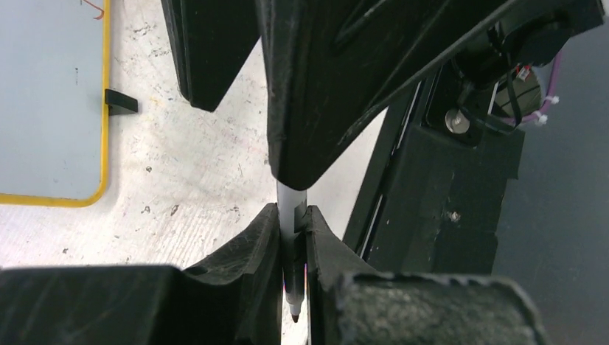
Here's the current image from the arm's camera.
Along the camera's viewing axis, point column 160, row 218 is 0.28 m out.
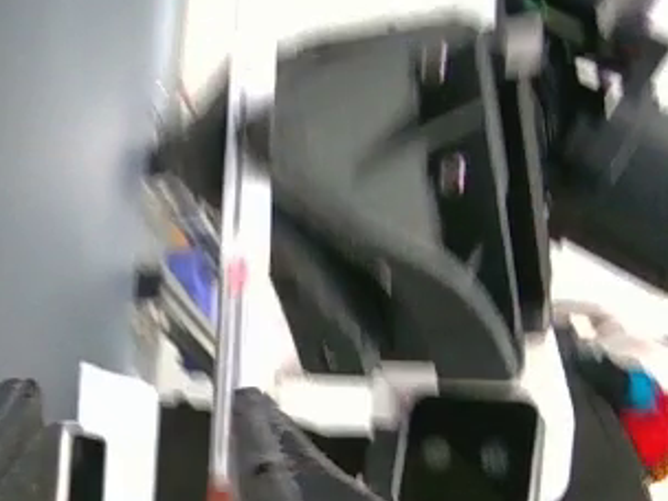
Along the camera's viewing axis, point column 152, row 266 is 0.84 m out.
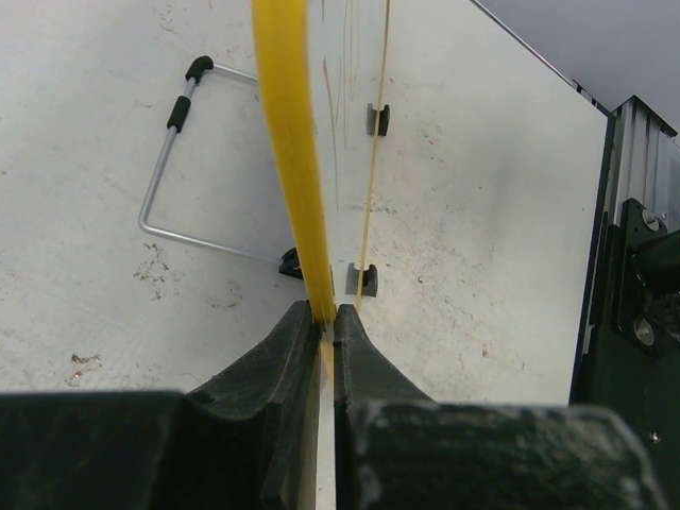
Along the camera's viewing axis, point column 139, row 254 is 0.29 m out.
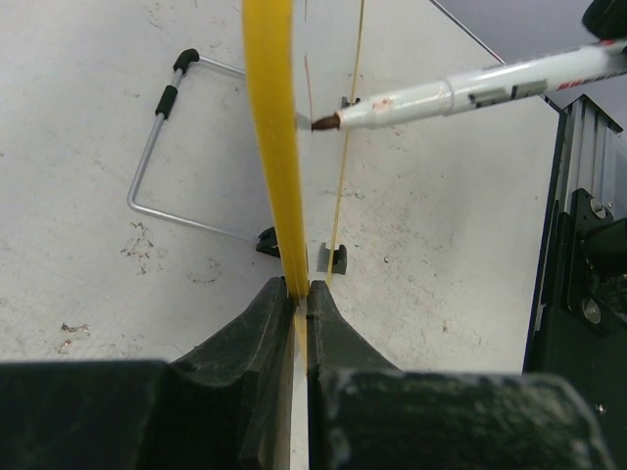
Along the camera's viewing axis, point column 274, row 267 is 0.33 m out.
